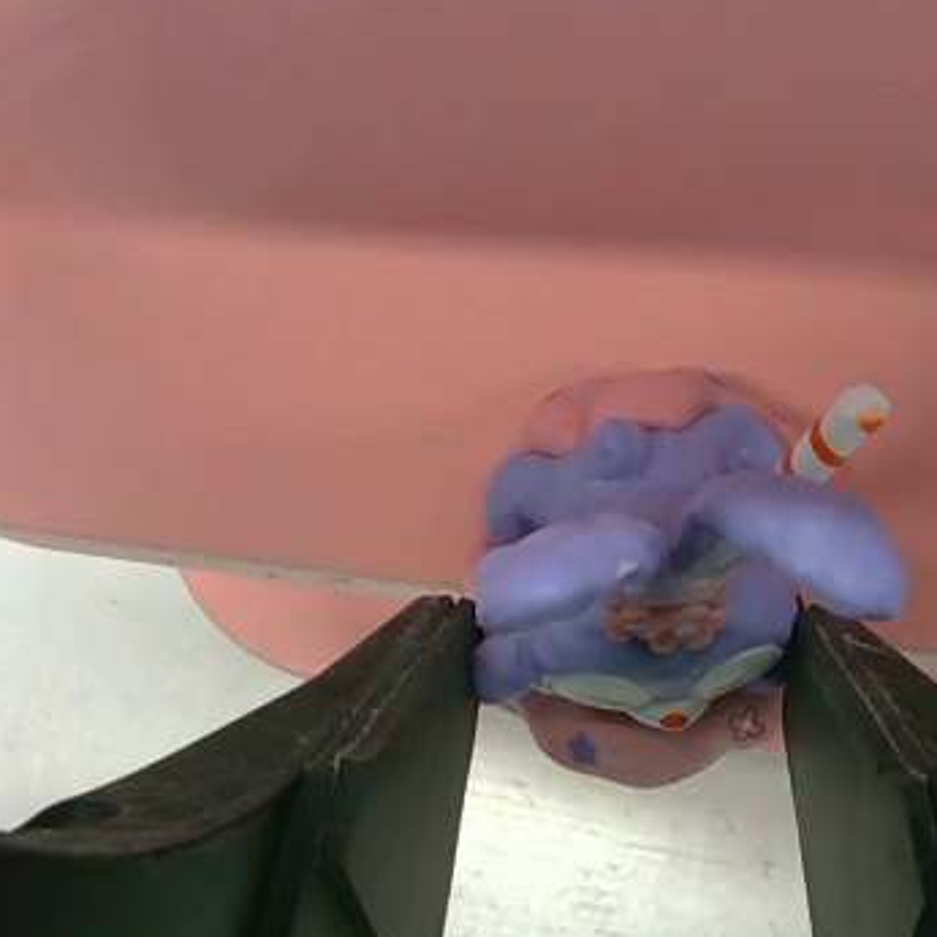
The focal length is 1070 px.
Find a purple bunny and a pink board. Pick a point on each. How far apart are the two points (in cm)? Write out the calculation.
Purple bunny: pixel (647, 563), depth ≈ 12.4 cm
Pink board: pixel (340, 148), depth ≈ 21.8 cm
Difference across the image ≈ 9.6 cm
Depth difference = 21.8 − 12.4 = 9.4 cm
Straight-line distance = √(difference across the image² + depth difference²) = √(9.6² + 9.4²) = 13.4 cm
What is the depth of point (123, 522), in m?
0.192
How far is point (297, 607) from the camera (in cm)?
35.8
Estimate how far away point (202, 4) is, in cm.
24.0
